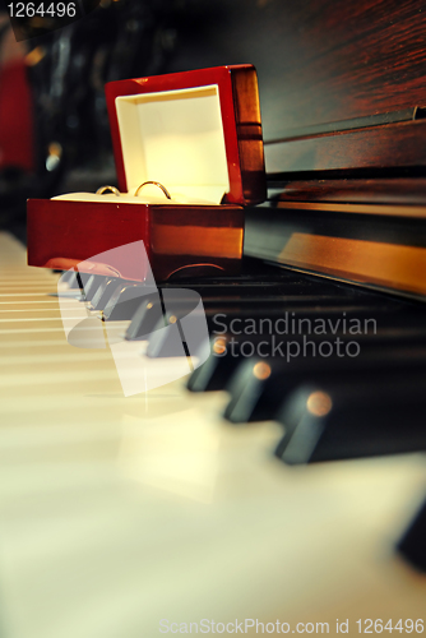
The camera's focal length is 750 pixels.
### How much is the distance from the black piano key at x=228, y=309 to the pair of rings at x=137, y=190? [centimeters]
11.4 cm

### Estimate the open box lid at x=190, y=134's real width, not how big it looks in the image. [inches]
3.1 in

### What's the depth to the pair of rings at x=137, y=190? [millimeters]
367 mm

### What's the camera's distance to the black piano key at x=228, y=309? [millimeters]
279 mm

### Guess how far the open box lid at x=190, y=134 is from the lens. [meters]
0.382 m

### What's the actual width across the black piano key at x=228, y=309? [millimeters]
9 mm

